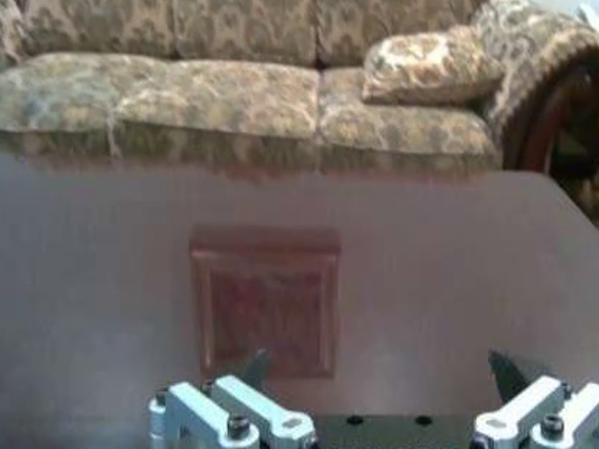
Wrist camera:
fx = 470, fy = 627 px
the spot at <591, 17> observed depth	1.75 metres.
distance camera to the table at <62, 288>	0.65 metres.
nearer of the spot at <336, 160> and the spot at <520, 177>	The spot at <520, 177>.
